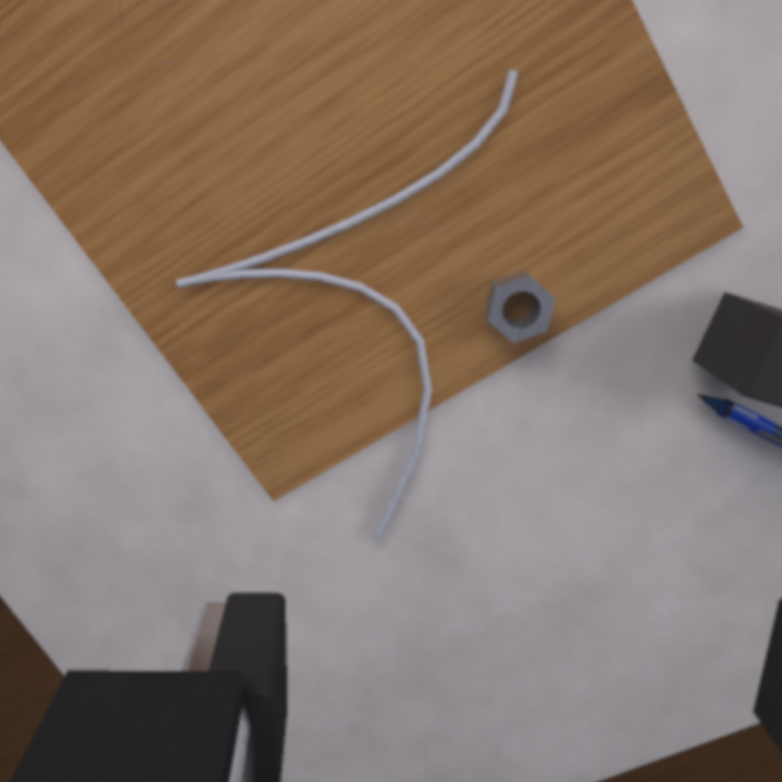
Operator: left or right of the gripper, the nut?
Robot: Right.
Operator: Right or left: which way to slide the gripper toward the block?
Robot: Right.
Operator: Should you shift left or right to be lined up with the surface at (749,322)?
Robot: Right.
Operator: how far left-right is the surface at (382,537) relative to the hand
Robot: Left: 0.2 cm.
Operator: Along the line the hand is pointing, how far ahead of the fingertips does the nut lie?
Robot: 28.8 cm.
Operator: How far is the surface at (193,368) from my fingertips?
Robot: 33.4 cm.
